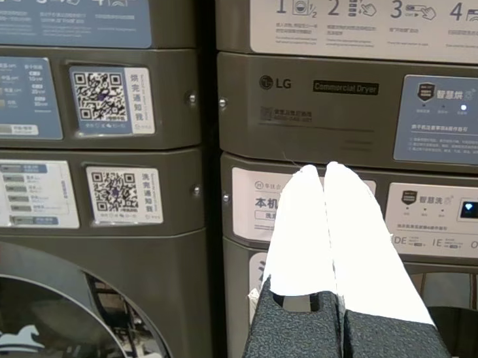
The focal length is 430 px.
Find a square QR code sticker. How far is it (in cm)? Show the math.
Location: (124, 187)
Edge pixels: (91, 195), (160, 195)
Span in pixels = 160 - 91 = 69 px
True span ≈ 9.7 cm
Distance from the camera = focal length * true span / span in pixels = 430 * 9.7 / 69 = 60.4 cm
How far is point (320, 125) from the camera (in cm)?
52.3
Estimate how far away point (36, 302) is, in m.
0.691
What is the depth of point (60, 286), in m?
0.670
